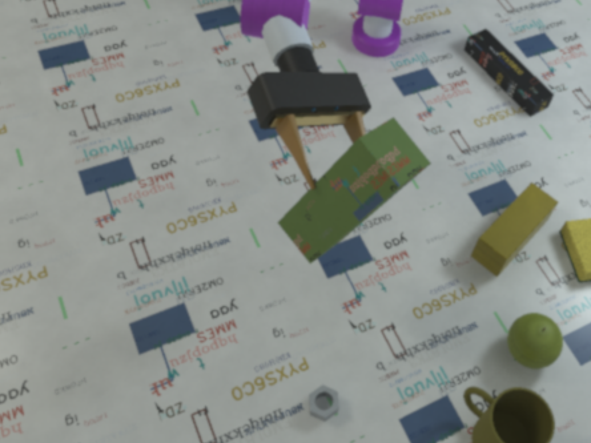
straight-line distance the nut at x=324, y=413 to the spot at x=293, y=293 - 19cm
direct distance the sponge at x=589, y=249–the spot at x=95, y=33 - 96cm
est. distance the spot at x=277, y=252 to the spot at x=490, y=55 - 57cm
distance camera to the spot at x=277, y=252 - 108cm
